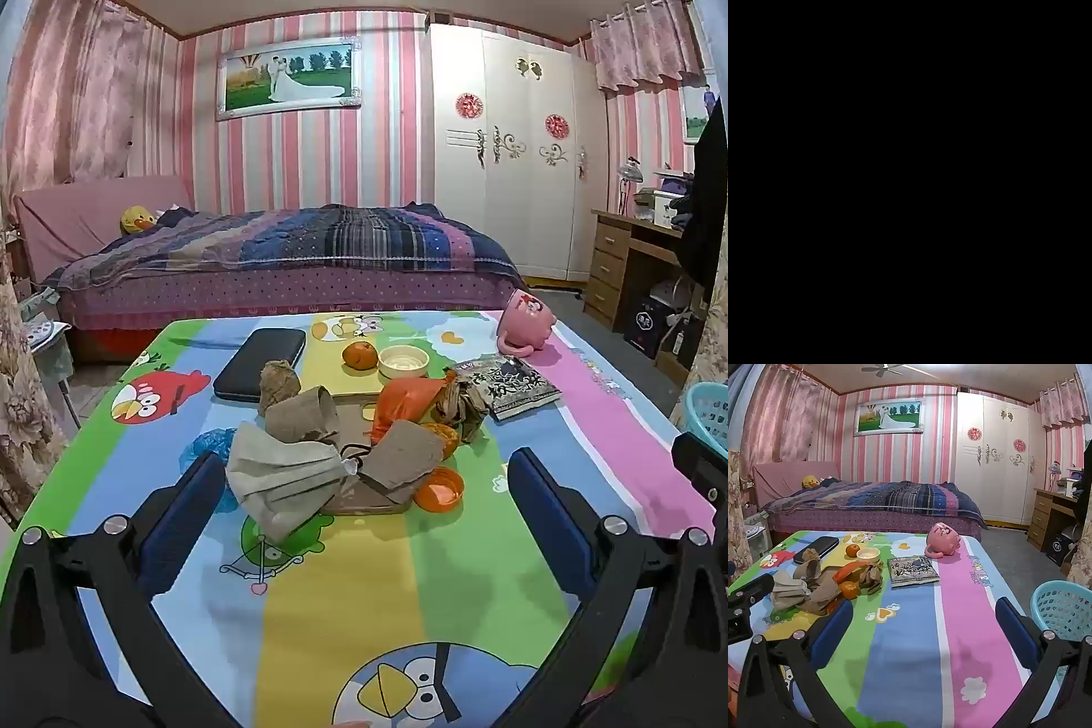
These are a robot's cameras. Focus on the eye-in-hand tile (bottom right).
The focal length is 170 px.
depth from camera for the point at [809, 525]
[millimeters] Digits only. 1331
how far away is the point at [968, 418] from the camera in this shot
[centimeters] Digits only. 193.1
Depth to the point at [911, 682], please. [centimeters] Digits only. 16.0
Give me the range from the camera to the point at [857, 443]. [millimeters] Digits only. 2805
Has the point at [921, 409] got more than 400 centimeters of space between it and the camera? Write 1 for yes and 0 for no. 0
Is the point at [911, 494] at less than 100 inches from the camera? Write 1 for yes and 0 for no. 1
